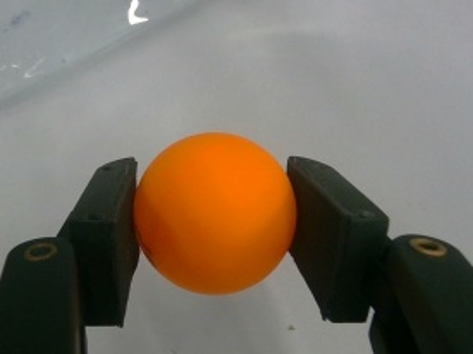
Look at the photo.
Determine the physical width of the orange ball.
I'd say 4.0 cm.
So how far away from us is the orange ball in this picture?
Roughly 8.7 cm from the viewpoint.
